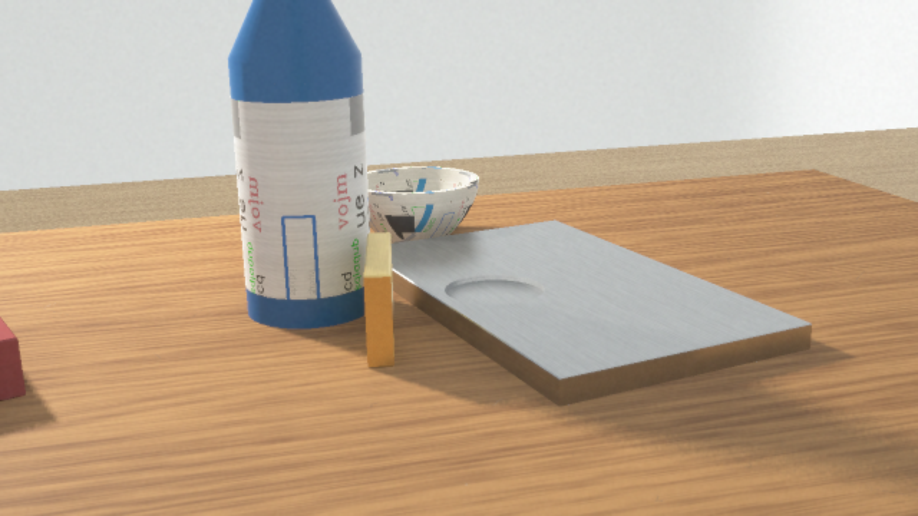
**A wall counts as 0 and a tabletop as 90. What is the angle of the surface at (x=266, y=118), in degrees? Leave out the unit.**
0

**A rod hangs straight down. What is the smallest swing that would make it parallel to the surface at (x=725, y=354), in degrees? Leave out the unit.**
0

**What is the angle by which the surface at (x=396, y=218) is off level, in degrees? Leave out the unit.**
63

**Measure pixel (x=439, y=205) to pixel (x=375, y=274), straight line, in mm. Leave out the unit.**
186

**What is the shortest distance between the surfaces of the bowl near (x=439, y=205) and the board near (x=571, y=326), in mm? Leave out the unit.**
15

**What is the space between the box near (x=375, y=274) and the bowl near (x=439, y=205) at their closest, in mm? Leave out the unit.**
108

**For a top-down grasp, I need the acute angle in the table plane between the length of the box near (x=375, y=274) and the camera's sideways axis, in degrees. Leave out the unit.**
86

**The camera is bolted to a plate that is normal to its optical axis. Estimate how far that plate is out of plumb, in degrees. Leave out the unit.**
16

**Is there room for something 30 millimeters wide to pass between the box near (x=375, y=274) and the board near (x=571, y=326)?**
no

